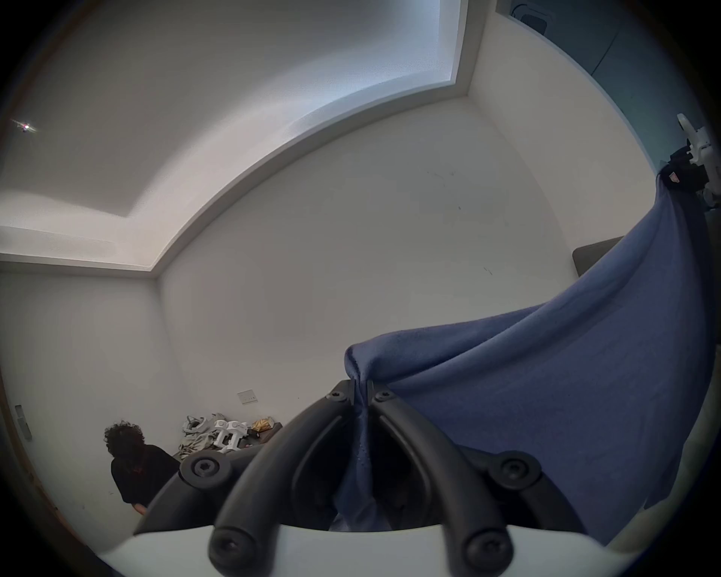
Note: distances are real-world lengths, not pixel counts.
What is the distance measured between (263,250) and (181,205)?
3.392 ft

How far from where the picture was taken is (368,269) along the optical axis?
1160 millimetres

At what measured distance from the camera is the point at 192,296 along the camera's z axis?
1.407 m

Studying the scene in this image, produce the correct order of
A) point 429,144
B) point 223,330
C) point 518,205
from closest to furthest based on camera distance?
point 518,205
point 429,144
point 223,330

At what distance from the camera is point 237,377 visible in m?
1.316

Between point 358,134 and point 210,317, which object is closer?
point 358,134

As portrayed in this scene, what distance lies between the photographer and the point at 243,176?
1.166 metres

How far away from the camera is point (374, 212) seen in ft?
3.807

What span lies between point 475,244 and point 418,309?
1.593 feet

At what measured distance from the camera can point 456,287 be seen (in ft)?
3.527

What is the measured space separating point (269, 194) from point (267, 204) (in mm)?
80

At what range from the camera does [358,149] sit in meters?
1.184

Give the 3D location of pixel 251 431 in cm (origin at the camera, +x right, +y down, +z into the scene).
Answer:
(-70.2, 90.9, 105.2)

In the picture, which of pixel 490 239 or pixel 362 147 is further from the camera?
pixel 362 147

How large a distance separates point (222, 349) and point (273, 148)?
1484 millimetres

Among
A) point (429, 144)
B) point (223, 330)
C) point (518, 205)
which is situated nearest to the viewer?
point (518, 205)

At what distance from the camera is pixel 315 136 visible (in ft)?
3.690

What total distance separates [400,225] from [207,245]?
1450 millimetres

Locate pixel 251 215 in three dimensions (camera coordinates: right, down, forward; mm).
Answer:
(-764, -515, 1310)

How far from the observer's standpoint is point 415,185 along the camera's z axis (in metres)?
1.121

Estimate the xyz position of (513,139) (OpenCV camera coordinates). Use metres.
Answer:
(1.048, -1.033, 0.975)

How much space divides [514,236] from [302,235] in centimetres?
126.6
